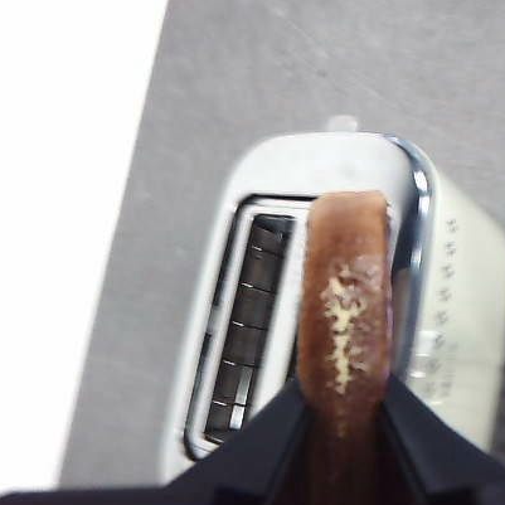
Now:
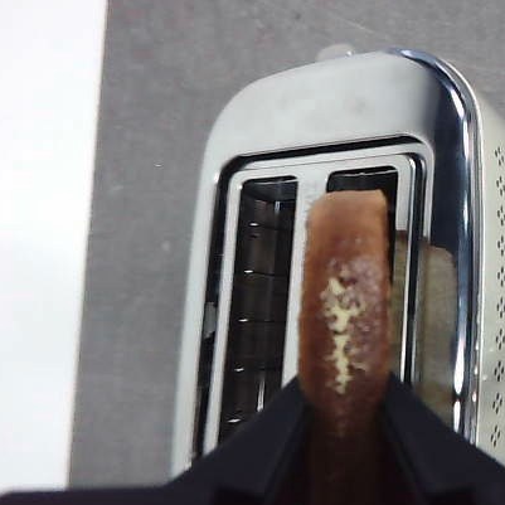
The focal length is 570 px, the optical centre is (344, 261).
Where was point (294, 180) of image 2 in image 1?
[294, 219]
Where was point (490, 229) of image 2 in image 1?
[436, 281]
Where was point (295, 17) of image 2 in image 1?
[321, 74]
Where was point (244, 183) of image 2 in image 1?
[255, 216]
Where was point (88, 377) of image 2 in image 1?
[91, 358]
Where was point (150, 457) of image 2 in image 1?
[142, 437]
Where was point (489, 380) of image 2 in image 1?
hidden
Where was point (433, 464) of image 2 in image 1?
on the gripper
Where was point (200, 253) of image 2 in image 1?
[212, 266]
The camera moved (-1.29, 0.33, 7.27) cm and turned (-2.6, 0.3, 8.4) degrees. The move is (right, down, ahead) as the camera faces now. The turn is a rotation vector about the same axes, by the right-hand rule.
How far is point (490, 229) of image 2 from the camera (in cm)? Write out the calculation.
Same point in image 1: (436, 281)
Lens distortion: small
With the camera's turn undone = (436, 281) rotated by (2.6, -0.3, -8.4) degrees = (433, 242)
Disparity in x = 433 - 490 = -57 px
Pixels from centre = 433 - 344 = 89 px
Depth = (focal length × move right - pixels from centre × move ahead) / disparity = (570 × (-1.29) - 89 × 7.27) / (-57) = (-735.3 - 647.03) / (-57) = -1382.33 / (-57) = 24.3 cm
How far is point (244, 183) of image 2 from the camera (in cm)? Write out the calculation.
Same point in image 1: (255, 216)
Lens distortion: small
With the camera's turn undone = (255, 216) rotated by (2.6, -0.3, -8.4) degrees = (244, 204)
Disparity in y = 204 - 183 = 21 px
Pixels from centre = 204 - 261 = -57 px
Depth = (focal length × move down - pixels from centre × move ahead) / disparity = (570 × 0.33 - (-57) × 7.27) / 21 = (188.1 - (-414.39)) / 21 = 602.49 / 21 = 28.7 cm
